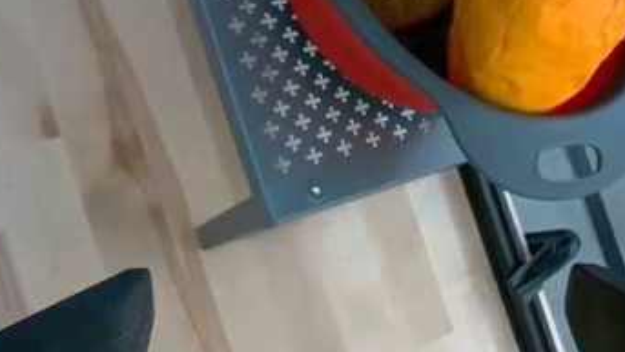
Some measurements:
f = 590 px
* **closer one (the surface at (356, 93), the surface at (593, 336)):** surface at (593, 336)
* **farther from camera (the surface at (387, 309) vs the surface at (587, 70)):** surface at (387, 309)
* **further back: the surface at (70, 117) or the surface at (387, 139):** surface at (70, 117)
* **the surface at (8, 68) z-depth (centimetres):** 35
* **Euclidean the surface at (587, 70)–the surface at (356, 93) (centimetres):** 11
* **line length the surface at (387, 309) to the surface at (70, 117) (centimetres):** 24
